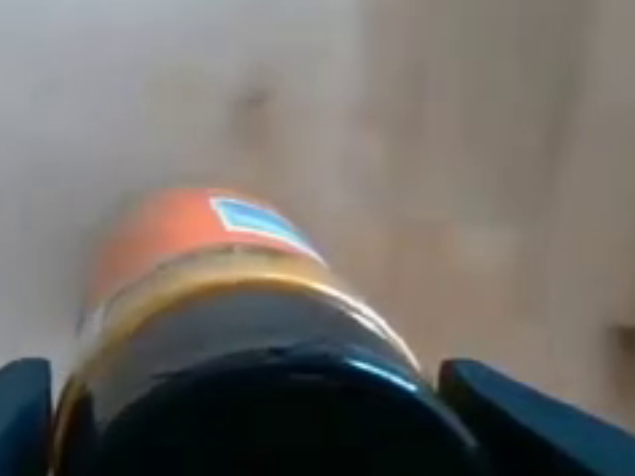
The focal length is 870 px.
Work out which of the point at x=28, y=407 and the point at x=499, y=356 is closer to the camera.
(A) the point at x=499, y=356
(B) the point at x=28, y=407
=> (B) the point at x=28, y=407
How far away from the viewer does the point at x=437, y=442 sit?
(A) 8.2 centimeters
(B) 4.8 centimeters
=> (A) 8.2 centimeters
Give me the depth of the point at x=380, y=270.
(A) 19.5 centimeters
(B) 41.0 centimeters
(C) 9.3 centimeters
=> (A) 19.5 centimeters
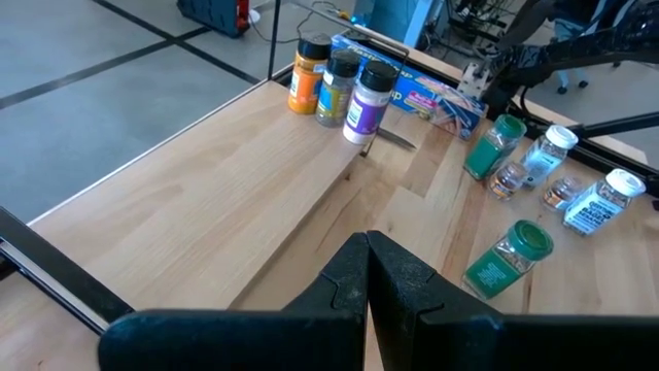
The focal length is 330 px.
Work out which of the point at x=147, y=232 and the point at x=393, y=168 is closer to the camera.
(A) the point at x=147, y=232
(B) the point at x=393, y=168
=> (A) the point at x=147, y=232
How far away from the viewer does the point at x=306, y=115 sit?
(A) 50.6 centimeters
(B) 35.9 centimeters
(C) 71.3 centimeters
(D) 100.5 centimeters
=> (A) 50.6 centimeters
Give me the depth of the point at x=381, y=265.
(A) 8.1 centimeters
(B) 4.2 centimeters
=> (A) 8.1 centimeters
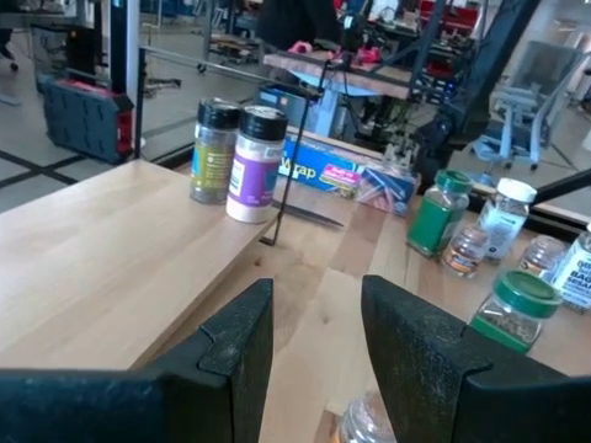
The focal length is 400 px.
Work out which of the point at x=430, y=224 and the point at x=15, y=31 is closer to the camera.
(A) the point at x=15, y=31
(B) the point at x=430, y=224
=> (B) the point at x=430, y=224
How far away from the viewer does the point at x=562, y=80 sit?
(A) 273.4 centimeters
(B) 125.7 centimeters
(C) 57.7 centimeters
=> (A) 273.4 centimeters
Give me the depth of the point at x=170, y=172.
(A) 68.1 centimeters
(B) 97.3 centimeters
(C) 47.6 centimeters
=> (C) 47.6 centimeters
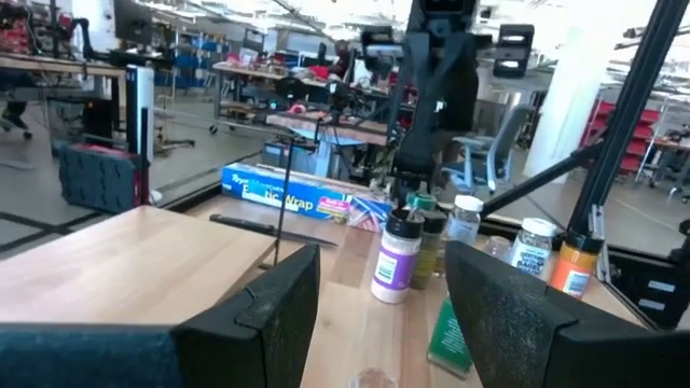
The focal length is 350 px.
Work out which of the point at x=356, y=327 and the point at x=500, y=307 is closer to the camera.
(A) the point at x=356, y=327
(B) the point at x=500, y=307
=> (B) the point at x=500, y=307
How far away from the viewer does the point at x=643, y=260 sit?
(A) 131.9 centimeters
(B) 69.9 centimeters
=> (B) 69.9 centimeters
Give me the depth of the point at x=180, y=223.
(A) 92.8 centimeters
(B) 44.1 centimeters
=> (B) 44.1 centimeters
